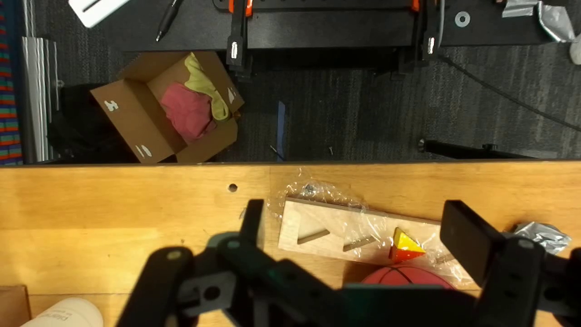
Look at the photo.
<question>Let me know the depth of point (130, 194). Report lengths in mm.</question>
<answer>Approximately 350 mm.</answer>
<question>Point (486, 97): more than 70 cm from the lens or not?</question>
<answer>Yes.</answer>
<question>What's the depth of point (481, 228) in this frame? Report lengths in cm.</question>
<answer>Approximately 12.9 cm.</answer>
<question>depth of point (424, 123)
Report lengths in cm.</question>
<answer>Approximately 124.5 cm.</answer>
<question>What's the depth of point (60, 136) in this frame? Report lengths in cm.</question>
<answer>Approximately 111.1 cm.</answer>
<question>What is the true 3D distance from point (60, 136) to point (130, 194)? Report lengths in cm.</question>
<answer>Approximately 97.9 cm.</answer>
